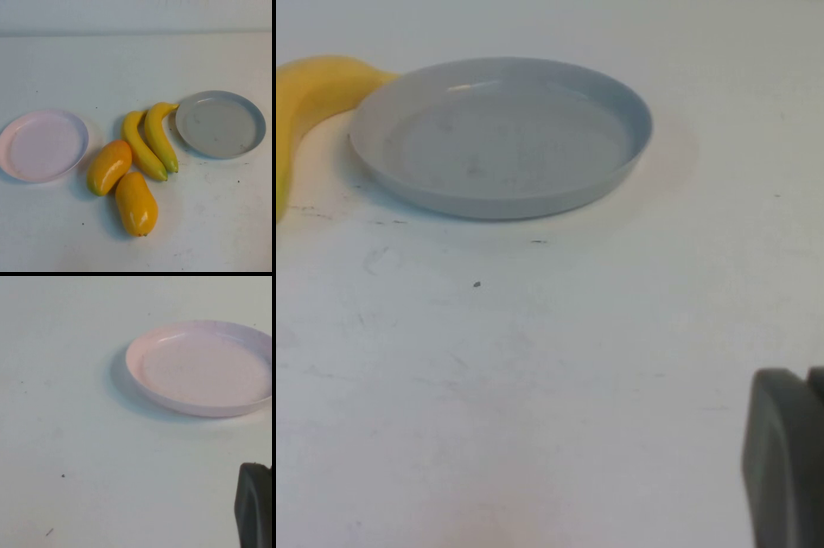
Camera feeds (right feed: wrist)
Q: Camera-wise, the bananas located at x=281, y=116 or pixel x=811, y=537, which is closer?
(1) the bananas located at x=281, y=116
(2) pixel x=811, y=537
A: (2) pixel x=811, y=537
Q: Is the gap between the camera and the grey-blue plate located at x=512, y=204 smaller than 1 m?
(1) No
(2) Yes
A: (2) Yes
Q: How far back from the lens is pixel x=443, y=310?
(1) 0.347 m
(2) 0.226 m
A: (1) 0.347 m
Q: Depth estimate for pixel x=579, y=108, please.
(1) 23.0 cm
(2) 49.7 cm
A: (2) 49.7 cm
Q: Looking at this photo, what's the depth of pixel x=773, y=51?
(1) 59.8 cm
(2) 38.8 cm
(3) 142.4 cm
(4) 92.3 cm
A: (1) 59.8 cm
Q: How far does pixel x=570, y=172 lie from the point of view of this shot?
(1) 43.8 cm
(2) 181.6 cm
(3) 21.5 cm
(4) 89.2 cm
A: (1) 43.8 cm
